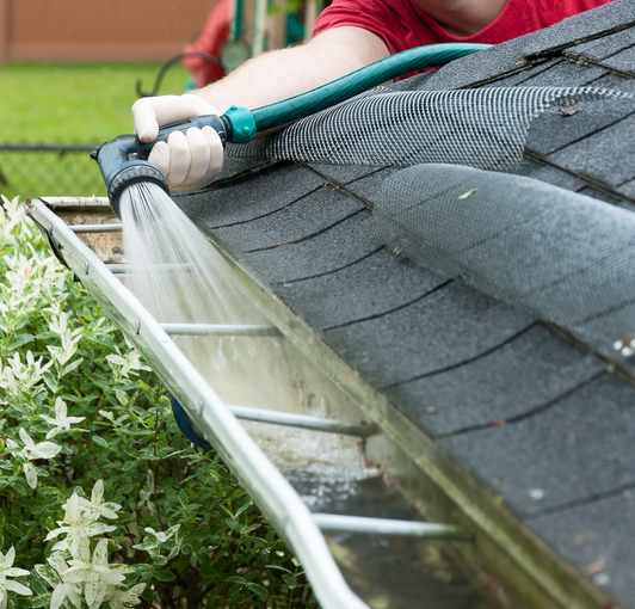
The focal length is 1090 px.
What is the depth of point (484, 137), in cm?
104.2
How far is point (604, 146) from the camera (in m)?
0.98
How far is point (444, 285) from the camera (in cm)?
91.5
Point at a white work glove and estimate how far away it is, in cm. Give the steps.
Location: (180, 146)
Edge pixels: (152, 97), (208, 183)
Apparent span = sqrt((208 - 152)**2 + (183 - 97)**2) = 103 px
Physical span ~ 11.0 cm
Depth = focal length * physical span / apparent span = 1090 * 11.0 / 103 = 116.4 cm
